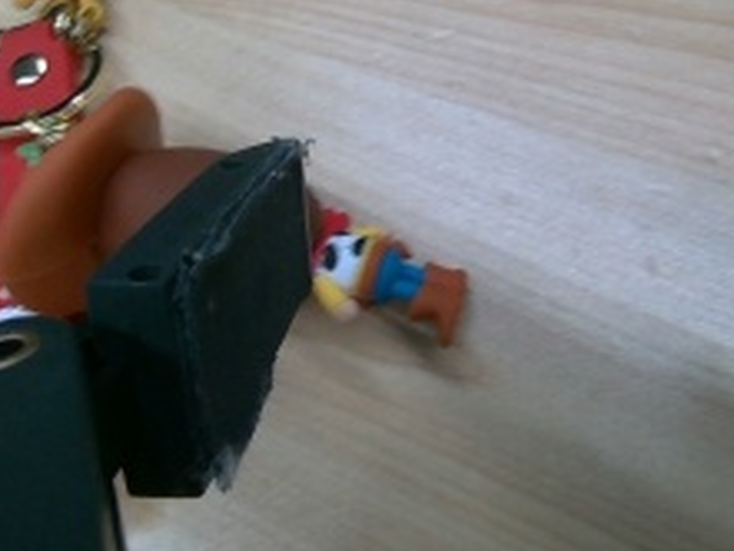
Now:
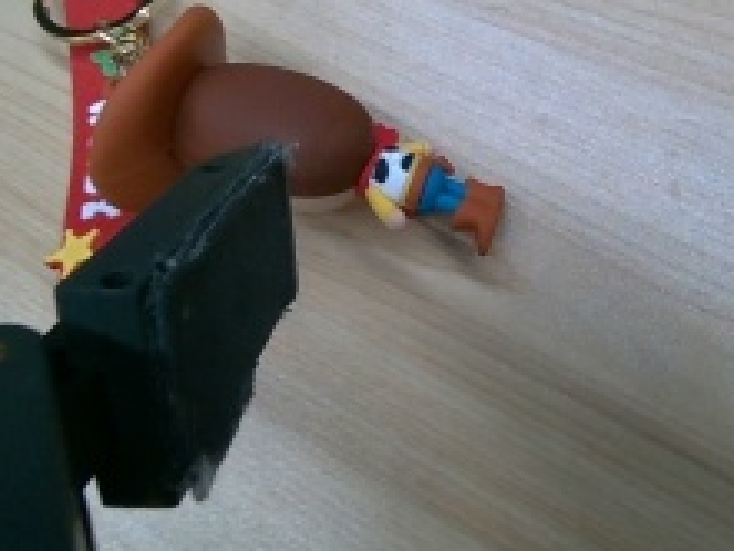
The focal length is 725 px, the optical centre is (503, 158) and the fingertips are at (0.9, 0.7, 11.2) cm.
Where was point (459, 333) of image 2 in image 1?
[422, 437]
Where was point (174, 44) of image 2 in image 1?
[103, 121]
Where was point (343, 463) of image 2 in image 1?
out of view
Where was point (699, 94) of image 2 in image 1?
[669, 163]
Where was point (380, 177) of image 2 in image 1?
[329, 264]
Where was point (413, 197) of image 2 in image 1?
[367, 285]
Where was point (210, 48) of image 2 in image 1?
[144, 131]
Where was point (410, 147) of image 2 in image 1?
[362, 231]
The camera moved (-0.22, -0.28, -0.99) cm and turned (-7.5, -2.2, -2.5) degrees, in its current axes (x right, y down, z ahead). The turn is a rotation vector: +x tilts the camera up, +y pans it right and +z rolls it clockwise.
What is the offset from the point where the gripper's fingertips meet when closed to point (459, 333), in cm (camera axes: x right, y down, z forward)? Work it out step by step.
In image 1: (422, 437)
Lens distortion: small, but the parallax is too slight for a reliable depth
Estimated depth ≈ 13.3 cm
Right of the camera = (x − centre x) × depth ÷ focal length = (459 − 503) × 13.3 ÷ 725 = -0.8 cm
Down from the camera = (y − centre y) × depth ÷ focal length = (333 − 158) × 13.3 ÷ 725 = 3.2 cm
Offset = (right, down, depth) − fingertips = (-0.8, 3.2, 13.3) − (0.9, 0.7, 11.2) = (-1.7, 2.5, 2.1) cm
Between the fingers? no
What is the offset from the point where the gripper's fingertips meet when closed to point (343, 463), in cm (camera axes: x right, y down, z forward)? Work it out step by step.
In image 1: out of view, so can't triangulate
Estimated depth ≈ 12.6 cm
Right of the camera = (x − centre x) × depth ÷ focal length = (343 − 503) × 12.6 ÷ 725 = -2.8 cm
Down from the camera = (y − centre y) × depth ÷ focal length = (463 − 158) × 12.6 ÷ 725 = 5.3 cm
Offset = (right, down, depth) − fingertips = (-2.8, 5.3, 12.6) − (0.9, 0.7, 11.2) = (-3.7, 4.6, 1.4) cm
Between the fingers? no
